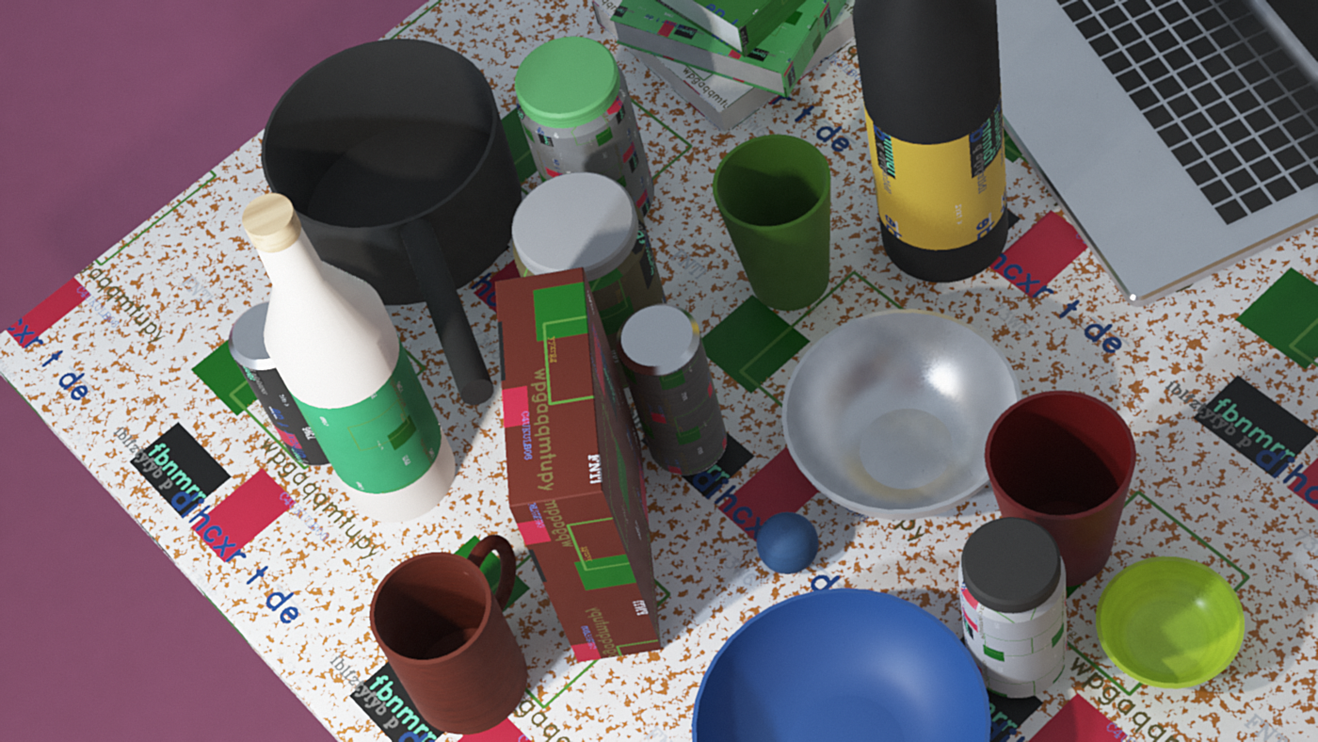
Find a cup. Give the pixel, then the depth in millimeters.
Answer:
[776, 198], 1551 millimeters

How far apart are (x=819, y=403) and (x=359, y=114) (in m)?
0.433

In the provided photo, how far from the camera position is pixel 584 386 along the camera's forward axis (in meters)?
1.309

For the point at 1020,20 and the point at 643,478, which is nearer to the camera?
the point at 643,478

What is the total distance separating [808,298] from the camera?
1557mm

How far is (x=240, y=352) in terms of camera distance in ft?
4.773

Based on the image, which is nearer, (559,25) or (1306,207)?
(1306,207)

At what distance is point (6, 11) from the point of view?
288.0cm

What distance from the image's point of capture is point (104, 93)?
2.778 metres

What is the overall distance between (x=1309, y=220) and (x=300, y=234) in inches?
26.75

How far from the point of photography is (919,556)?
1450 millimetres

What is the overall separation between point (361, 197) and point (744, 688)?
0.506 m

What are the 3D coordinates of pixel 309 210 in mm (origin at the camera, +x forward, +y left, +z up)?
(1677, 258, 119)

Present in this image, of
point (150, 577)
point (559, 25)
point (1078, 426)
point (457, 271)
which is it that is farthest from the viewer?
point (150, 577)

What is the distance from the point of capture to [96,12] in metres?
2.854

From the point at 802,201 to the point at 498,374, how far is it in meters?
0.242

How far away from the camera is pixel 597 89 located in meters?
1.511

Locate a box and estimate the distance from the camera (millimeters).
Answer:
[575, 465], 1282 millimeters

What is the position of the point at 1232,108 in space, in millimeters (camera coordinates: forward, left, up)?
(1582, -400, 183)
